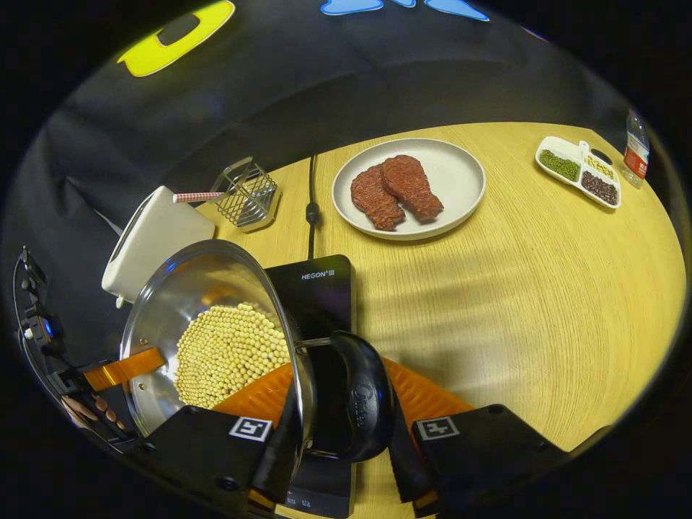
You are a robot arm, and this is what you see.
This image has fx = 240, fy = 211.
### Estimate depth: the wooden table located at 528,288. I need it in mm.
177 millimeters

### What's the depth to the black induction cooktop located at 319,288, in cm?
20.6 centimeters

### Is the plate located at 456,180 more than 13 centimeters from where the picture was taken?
yes

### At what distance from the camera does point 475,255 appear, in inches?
8.7 inches

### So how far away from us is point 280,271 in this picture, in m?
0.235 meters

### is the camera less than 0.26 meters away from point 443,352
yes

